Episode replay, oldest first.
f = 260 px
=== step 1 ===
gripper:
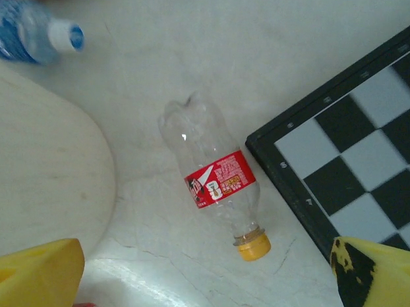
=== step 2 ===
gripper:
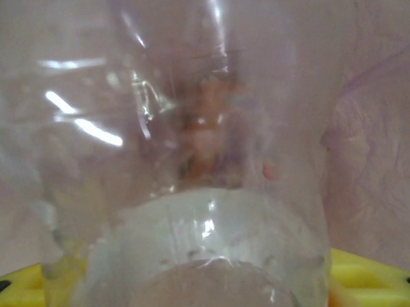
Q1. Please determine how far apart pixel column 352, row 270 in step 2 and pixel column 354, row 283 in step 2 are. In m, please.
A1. Around 0.005m, point to point.

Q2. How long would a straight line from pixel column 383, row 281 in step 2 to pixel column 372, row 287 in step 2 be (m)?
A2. Looks like 0.003m.

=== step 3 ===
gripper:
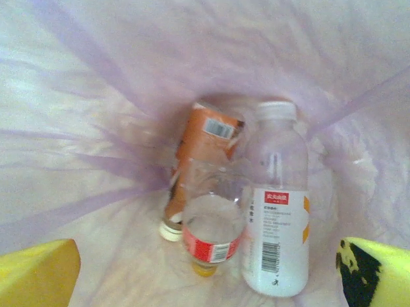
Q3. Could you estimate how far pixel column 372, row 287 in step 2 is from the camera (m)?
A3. Close to 0.062m.

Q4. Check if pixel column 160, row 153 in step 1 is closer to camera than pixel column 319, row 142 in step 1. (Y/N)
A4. N

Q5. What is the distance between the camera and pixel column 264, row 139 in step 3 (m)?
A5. Maybe 0.277m.

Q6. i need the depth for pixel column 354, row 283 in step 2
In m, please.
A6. It's roughly 0.063m from the lens.

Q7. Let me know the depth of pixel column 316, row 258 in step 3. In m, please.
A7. Around 0.277m.

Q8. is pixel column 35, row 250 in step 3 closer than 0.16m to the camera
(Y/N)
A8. Y

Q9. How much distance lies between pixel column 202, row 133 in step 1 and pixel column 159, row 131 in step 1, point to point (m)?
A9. Just about 0.049m.

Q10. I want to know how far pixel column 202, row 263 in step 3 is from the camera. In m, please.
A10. I'd estimate 0.258m.

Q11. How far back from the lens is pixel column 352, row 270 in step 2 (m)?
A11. It's about 0.067m away.

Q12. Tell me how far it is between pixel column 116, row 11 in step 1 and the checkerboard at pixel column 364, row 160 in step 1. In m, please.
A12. approx 0.312m

